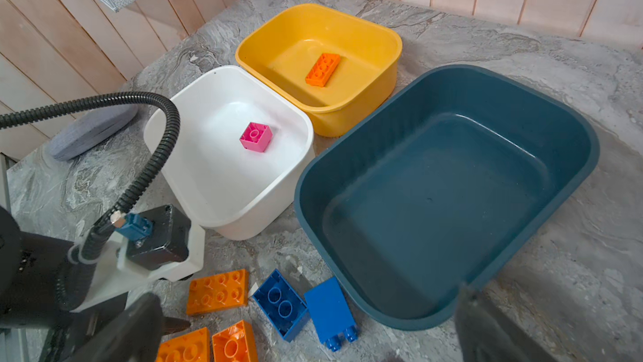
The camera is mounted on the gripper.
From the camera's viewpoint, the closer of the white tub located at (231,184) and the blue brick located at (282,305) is the blue brick.
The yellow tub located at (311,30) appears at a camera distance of 52.6 cm.
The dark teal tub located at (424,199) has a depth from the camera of 31.1 cm.
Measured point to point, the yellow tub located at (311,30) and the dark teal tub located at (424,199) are 34.0 cm apart.
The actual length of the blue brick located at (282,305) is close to 5.2 cm.
